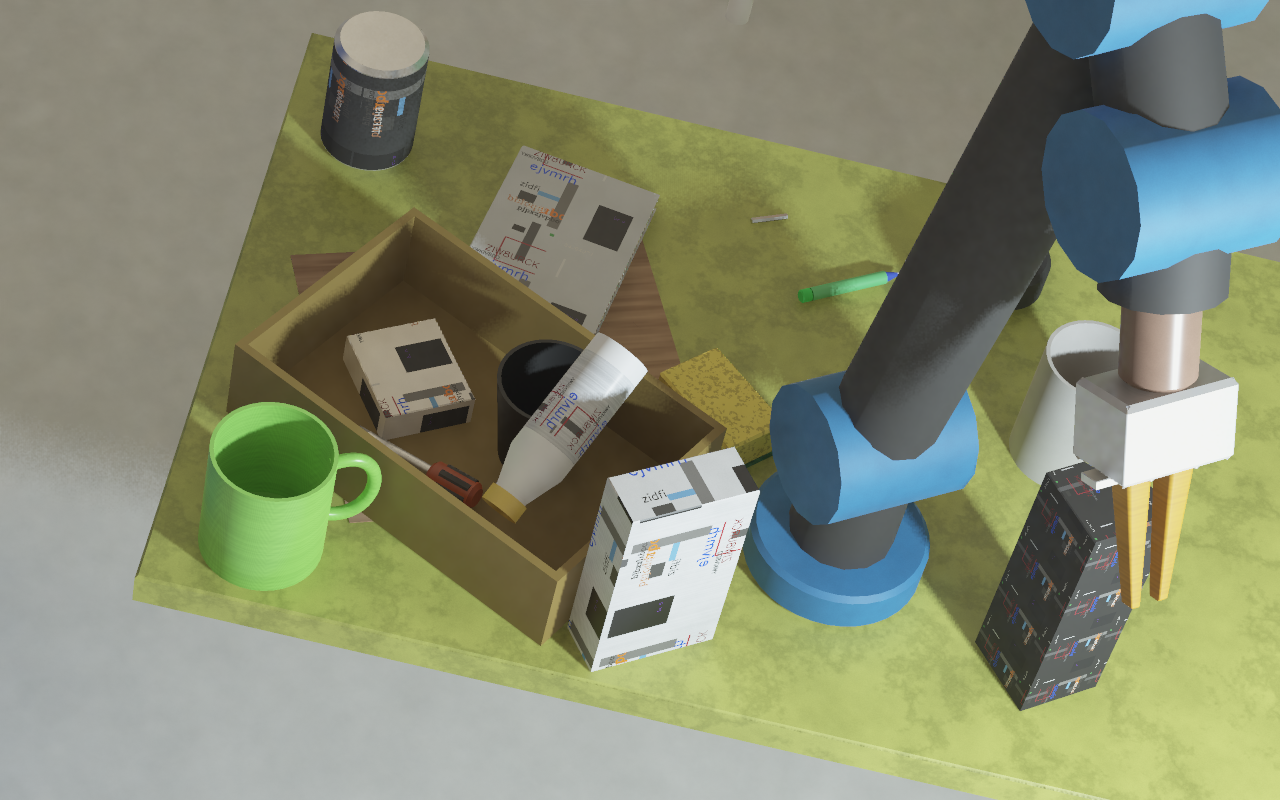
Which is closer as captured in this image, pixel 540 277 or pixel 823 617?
pixel 823 617

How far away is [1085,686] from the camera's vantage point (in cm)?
244.6

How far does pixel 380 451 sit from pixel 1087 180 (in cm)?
63.3

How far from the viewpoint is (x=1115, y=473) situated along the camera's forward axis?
2.027 metres

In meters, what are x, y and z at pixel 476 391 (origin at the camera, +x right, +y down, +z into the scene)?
(-0.123, -0.006, 2.529)

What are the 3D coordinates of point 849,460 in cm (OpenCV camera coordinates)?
(14.4, 4.2, 232.5)

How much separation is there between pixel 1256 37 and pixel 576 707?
4.571 ft

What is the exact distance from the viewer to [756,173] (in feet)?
8.991

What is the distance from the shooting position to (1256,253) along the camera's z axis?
389.5 centimetres

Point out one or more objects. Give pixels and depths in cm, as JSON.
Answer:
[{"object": "box", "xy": [408, 379], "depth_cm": 248.8}, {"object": "pen", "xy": [845, 286], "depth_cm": 266.2}]

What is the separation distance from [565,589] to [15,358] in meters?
1.265

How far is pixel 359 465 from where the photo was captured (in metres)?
2.361

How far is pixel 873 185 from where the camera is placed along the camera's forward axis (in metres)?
2.756

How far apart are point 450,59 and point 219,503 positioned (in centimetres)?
160.8

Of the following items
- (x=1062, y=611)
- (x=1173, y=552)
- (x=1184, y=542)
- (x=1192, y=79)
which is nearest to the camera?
(x=1192, y=79)

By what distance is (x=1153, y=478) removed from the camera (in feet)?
6.679

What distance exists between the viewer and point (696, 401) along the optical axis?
2515mm
